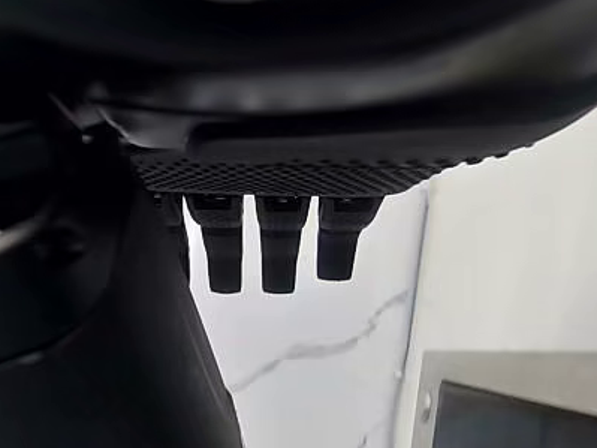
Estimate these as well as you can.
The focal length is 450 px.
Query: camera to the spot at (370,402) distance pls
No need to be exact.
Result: ~20 inches
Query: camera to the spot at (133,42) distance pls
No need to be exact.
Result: ~2 inches
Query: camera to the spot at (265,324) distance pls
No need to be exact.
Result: ~21 inches
